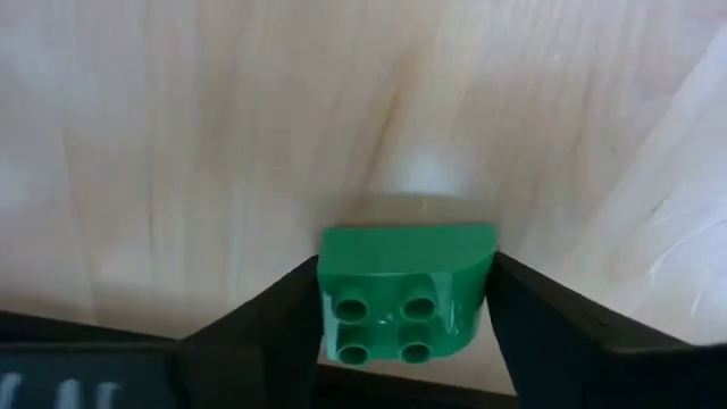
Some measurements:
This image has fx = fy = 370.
Measure how far the small green studded plastic brick is from the gripper's fingertips. [cm] Number only. 3.5
